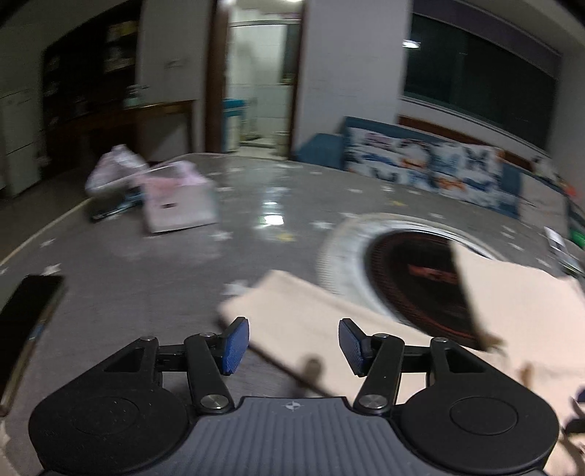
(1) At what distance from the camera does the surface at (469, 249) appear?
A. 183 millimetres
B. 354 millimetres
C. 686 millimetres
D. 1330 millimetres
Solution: B
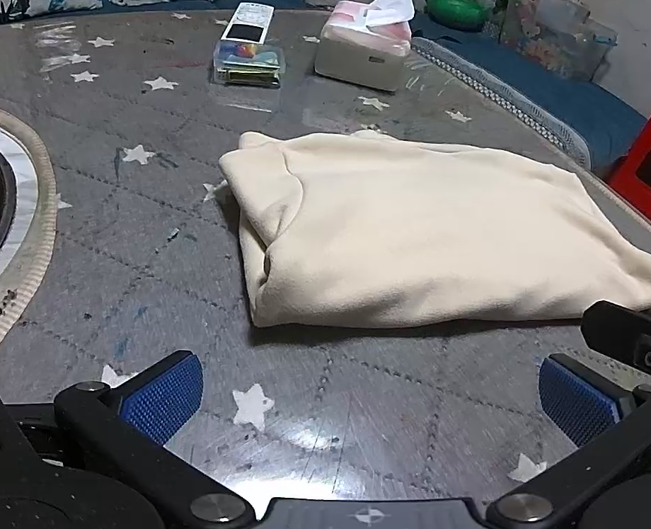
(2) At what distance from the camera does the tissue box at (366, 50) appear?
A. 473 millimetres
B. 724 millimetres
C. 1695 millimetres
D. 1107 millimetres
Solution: A
